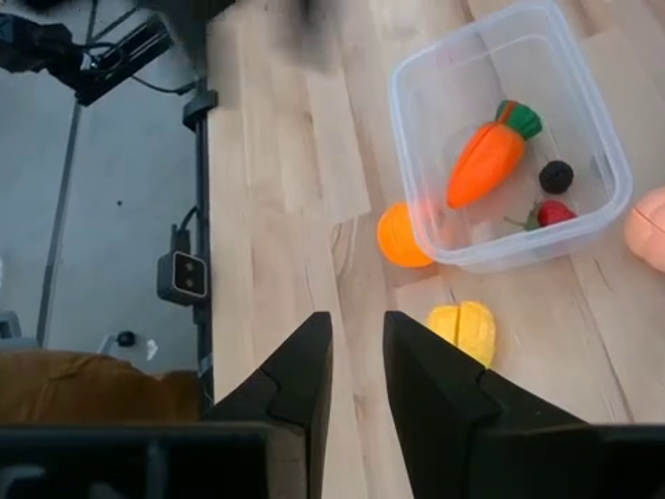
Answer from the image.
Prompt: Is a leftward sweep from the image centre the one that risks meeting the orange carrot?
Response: no

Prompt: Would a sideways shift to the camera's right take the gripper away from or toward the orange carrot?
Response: toward

